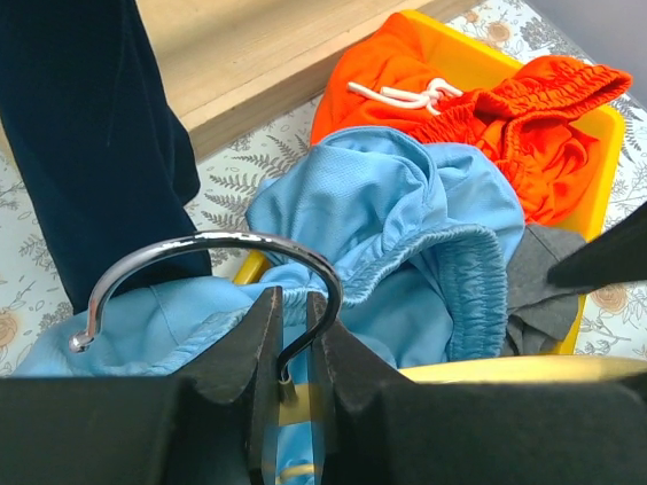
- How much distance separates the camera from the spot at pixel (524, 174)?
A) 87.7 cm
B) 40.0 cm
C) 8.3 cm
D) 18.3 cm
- B
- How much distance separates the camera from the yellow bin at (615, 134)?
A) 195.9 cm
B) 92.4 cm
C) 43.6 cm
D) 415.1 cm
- C
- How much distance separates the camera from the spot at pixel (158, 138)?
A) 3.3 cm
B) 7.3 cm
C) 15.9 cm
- C
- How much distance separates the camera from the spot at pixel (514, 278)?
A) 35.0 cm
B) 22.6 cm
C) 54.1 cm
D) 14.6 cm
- A
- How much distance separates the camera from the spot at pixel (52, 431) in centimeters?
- 3.0 cm
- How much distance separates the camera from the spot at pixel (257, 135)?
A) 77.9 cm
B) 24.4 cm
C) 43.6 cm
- C
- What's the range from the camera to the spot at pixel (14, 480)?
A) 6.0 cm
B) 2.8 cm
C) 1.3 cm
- B
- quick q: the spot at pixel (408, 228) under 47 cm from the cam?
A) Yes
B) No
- A
